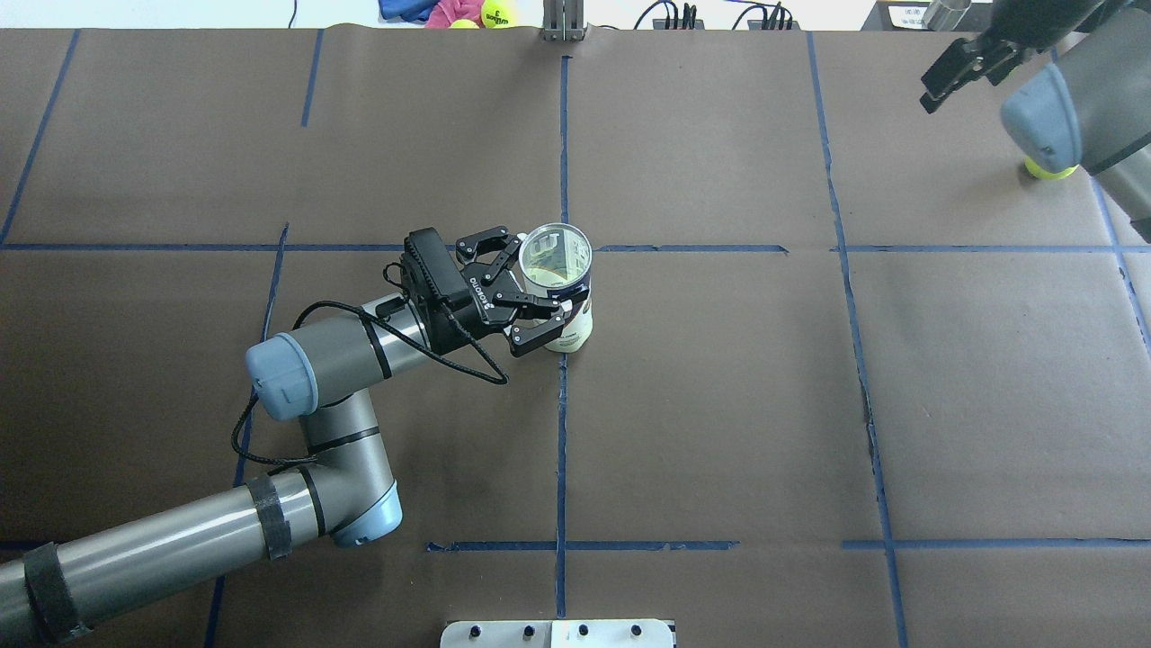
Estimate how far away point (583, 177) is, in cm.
94.0
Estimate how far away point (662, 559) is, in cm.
75.4
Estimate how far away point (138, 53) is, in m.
1.021
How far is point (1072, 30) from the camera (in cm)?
56.7
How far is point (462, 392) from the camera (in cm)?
82.4
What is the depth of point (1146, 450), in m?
0.801
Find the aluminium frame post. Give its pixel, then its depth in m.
(562, 19), 0.988 m
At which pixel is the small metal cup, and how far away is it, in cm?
(940, 14), 107.5 cm
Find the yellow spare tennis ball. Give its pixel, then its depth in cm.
(495, 13), 112.3 cm
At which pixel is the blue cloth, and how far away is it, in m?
(410, 11), 1.173 m
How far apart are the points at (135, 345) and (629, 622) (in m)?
0.728
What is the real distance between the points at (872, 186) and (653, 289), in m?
0.373
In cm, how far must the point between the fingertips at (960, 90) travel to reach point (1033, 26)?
13.9
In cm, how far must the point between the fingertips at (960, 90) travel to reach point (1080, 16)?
17.3
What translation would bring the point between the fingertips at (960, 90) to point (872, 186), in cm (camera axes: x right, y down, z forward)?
-0.5, 6.6, 20.7
